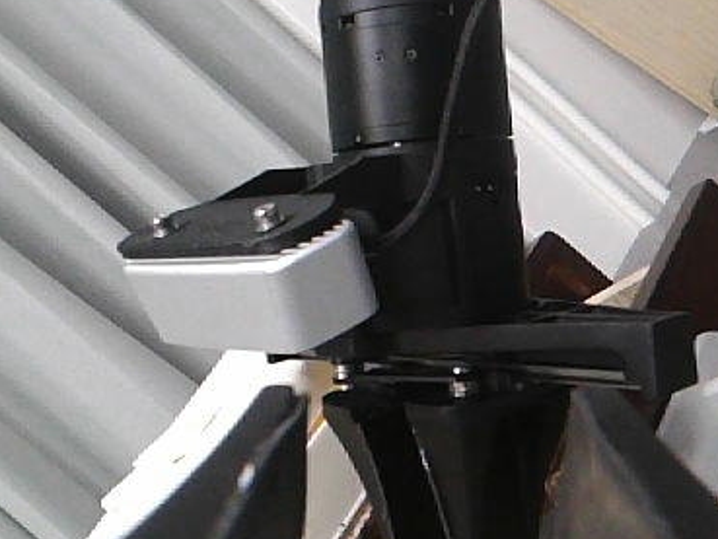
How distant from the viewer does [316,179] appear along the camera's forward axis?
0.872ft

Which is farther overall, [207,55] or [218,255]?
[207,55]

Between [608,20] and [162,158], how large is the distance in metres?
0.668

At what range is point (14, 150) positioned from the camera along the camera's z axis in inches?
35.18

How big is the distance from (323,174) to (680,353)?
4.14 inches

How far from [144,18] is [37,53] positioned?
4.83 inches

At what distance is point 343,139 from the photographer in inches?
10.55

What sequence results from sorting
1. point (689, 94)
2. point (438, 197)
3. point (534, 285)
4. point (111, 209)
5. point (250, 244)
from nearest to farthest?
point (250, 244) → point (438, 197) → point (534, 285) → point (111, 209) → point (689, 94)

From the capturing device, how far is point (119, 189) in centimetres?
94.7

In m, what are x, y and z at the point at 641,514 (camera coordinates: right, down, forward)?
(0.023, 0.020, 0.081)

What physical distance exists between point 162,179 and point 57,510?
1.043 ft

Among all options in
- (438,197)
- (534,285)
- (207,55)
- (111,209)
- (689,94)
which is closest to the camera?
(438,197)

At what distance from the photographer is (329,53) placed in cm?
26.9

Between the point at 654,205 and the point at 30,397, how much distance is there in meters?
0.712

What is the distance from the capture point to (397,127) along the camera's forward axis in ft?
0.848

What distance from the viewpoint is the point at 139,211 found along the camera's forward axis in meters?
0.949

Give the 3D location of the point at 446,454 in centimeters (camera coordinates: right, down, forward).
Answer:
(2.4, 4.9, 26.2)

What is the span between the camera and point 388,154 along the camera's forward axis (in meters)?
0.259

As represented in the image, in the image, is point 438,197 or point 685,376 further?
point 438,197

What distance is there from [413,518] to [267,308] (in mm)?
111

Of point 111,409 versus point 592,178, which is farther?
point 592,178

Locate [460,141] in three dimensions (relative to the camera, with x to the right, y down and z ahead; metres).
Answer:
(0.027, -0.035, 0.258)

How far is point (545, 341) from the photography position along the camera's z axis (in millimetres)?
240
